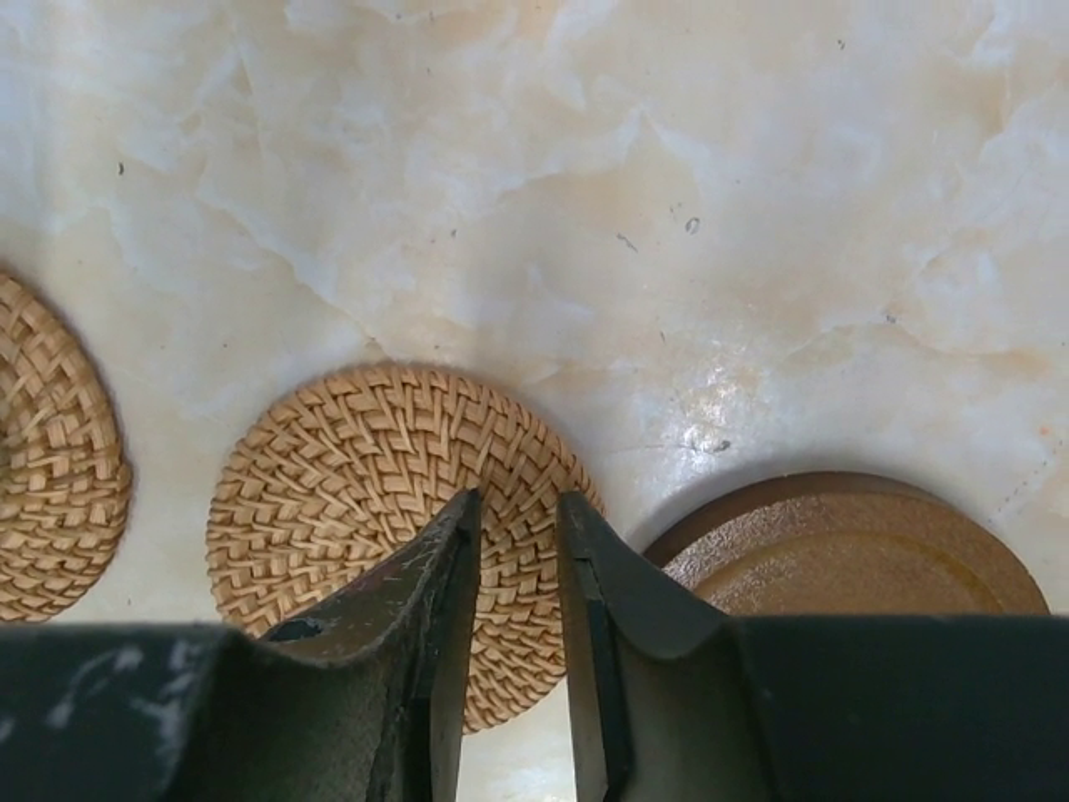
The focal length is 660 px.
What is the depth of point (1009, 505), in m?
0.155
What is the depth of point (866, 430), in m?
0.152
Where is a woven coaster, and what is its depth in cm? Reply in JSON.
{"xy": [64, 472], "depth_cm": 15.4}
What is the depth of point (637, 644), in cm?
6.3
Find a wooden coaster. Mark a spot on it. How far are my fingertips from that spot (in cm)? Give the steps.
Where the fingertips would meet: pixel (518, 495), depth ≈ 14.9 cm
Wooden coaster: pixel (810, 542), depth ≈ 14.7 cm
Forward = object depth - fingertip depth = 14.7 - 14.9 = -0.2 cm
Right of the fingertips ≈ 6.6 cm
Down from the fingertips ≈ 1.0 cm
Distance = sqrt(forward^2 + right^2 + down^2) = sqrt((-0.2)^2 + 6.6^2 + 1.0^2) = 6.7 cm
